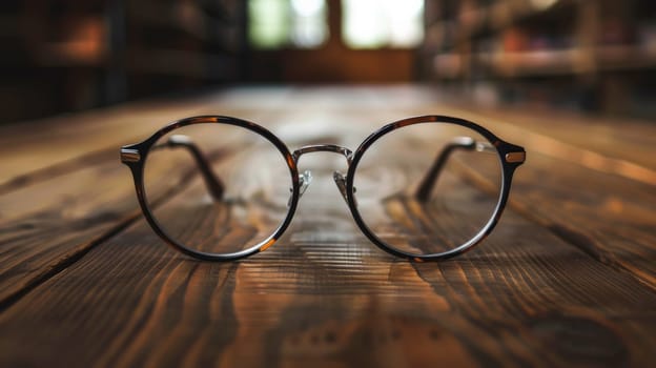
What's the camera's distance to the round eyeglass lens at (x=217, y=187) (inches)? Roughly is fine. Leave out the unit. 15
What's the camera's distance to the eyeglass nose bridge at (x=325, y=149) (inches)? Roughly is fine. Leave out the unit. 12
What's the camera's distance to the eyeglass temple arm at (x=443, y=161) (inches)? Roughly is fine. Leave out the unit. 15
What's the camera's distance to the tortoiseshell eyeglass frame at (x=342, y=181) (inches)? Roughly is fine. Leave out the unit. 12
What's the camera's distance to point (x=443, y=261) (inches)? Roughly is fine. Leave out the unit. 11
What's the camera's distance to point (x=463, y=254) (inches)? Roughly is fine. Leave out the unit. 11
